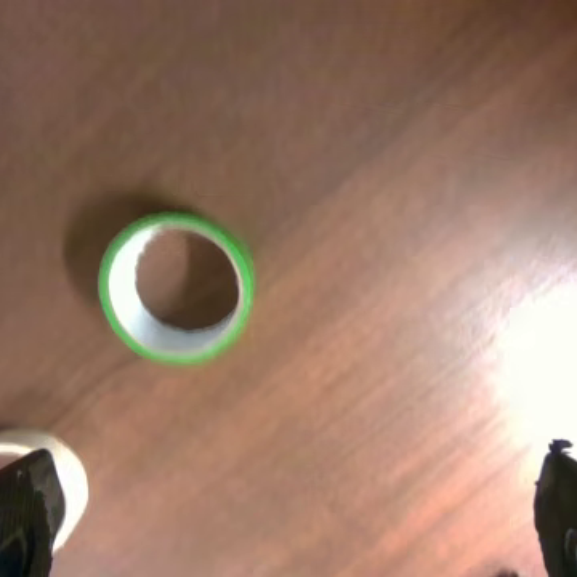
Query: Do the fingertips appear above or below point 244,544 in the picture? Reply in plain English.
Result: In the picture, the fingertips are above point 244,544.
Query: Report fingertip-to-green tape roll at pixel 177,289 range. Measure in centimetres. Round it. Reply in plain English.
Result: Approximately 28cm.
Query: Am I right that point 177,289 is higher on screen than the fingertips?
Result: Yes.
